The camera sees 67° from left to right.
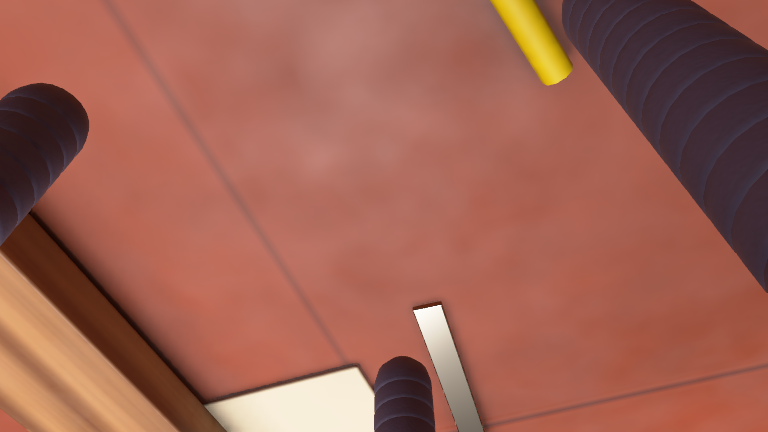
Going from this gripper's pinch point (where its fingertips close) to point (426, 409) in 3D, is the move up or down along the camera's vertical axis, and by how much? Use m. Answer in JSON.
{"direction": "down", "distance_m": 0.060}

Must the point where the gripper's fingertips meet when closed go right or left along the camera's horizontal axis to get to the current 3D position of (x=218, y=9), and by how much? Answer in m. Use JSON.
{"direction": "left", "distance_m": 0.069}

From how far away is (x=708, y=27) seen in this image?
0.241 feet

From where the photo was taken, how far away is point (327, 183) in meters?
0.33

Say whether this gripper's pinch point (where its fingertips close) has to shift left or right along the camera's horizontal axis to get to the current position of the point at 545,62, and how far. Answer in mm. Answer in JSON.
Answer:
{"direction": "right", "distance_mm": 82}

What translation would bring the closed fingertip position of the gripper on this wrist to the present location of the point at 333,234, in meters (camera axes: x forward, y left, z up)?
(0.208, 0.022, -0.019)

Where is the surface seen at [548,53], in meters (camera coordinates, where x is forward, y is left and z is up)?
(0.264, -0.075, 0.074)

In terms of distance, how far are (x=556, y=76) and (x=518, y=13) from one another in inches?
1.43

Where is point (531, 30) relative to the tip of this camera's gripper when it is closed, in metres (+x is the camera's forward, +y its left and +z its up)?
(0.118, -0.074, 0.075)

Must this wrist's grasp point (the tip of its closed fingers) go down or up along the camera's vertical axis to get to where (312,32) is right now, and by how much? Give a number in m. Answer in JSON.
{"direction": "up", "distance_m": 0.079}

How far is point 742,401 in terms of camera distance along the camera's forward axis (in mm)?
446

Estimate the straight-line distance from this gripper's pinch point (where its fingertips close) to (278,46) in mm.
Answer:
163

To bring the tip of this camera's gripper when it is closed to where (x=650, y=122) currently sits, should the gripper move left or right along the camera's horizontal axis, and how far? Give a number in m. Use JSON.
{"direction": "right", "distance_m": 0.042}

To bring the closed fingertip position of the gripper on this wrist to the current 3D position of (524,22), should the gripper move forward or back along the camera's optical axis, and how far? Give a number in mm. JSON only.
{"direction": "forward", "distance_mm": 115}

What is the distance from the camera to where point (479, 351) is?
16.21 inches

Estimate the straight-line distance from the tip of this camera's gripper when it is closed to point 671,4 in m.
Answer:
0.08

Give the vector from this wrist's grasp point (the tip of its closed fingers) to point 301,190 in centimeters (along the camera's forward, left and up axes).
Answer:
(18.9, 3.9, 0.7)

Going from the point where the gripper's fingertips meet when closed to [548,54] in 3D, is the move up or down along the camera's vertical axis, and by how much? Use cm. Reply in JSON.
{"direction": "up", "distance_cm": 6.6}
